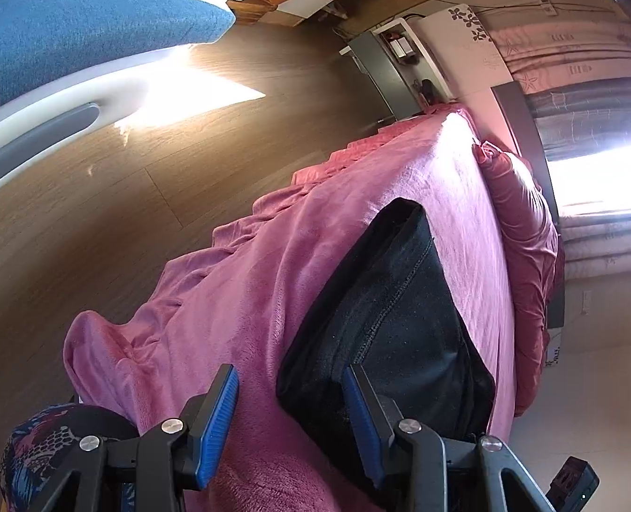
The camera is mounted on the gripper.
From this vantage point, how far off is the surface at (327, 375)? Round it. Roughly 13 cm.
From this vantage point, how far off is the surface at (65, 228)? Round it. Roughly 38 cm.
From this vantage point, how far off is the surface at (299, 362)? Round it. Roughly 13 cm.
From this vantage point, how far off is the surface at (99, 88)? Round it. Roughly 28 cm.
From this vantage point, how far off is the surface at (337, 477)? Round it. Roughly 12 cm.
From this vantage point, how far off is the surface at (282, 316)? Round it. Roughly 16 cm.
